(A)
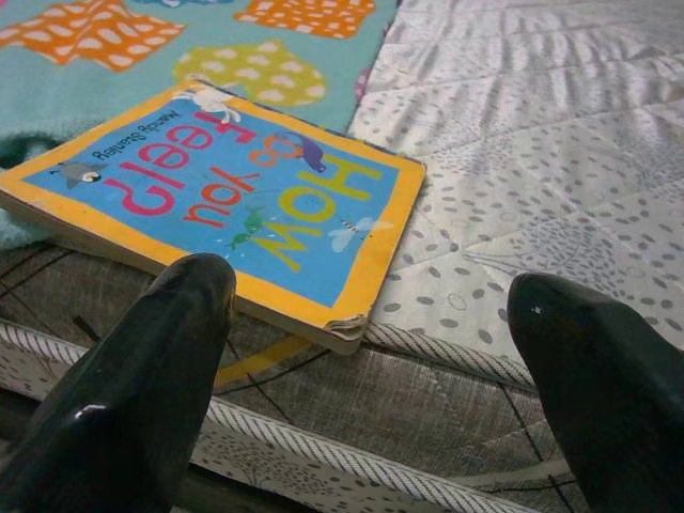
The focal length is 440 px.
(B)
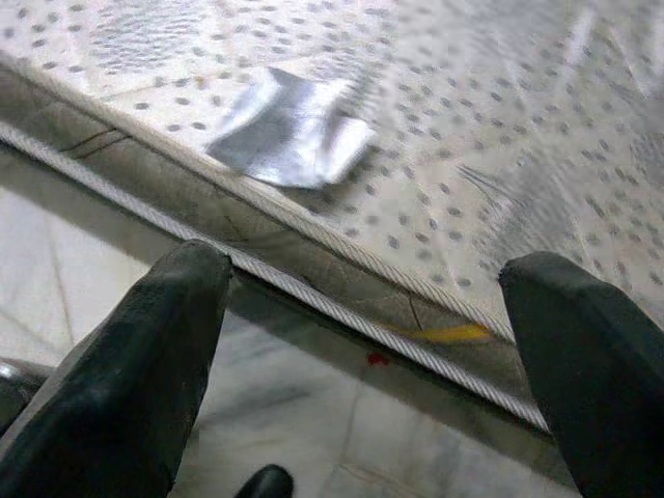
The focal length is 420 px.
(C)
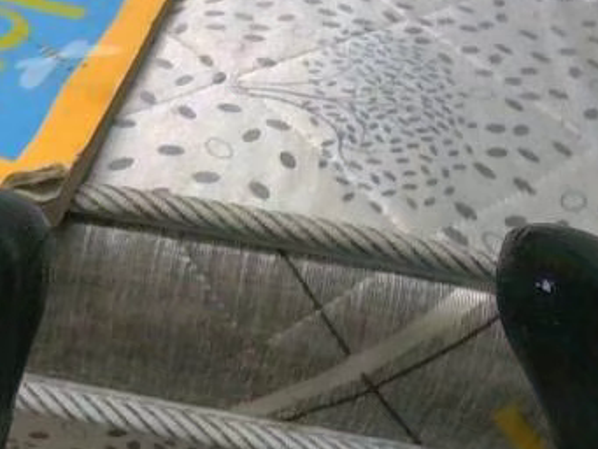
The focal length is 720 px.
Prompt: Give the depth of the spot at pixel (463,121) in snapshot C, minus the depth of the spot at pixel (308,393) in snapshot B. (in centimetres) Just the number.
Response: -39.2

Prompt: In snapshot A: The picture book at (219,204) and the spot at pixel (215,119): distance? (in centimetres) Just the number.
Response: 9.1

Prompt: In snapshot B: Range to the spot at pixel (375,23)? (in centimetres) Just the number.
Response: 33.1

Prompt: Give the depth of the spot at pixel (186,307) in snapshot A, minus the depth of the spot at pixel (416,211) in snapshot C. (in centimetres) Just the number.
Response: -16.8

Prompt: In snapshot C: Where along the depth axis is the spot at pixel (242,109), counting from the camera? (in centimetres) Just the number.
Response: 26.2

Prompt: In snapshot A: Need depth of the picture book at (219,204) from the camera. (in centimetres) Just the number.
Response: 23.3

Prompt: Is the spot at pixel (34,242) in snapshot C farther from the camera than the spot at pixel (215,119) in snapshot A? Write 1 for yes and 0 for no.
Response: 0

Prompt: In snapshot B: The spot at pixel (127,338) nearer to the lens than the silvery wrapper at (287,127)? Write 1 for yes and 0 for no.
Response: 1

